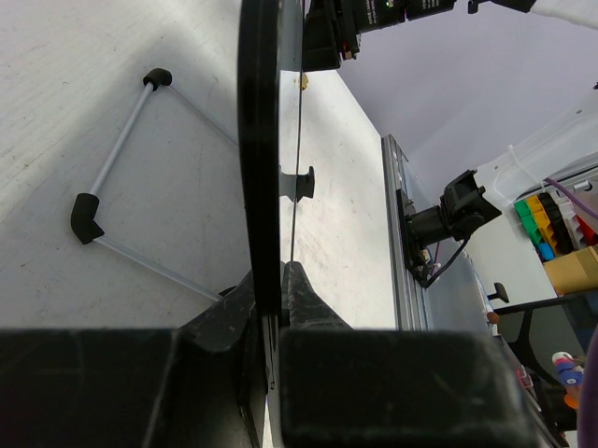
Operator: What distance separates pixel (155, 33) from pixel (117, 131) in cm?
Robot: 11.8 cm
Operator: Roughly how far is pixel (237, 433) from pixel (86, 326) in the actual scene in cm?
Robot: 12.3 cm
Operator: what's the real distance pixel (546, 282) to pixel (390, 127)
(Unit: cm)
Robot: 241.4 cm
Operator: Which of the two, pixel (382, 169) or pixel (546, 282), is further from the camera?
Robot: pixel (546, 282)
Operator: What is the depth value of pixel (155, 33) in cm?
Robot: 29.0 cm
Operator: Tell which is farther away: pixel (390, 127) or pixel (237, 433).
Robot: pixel (390, 127)
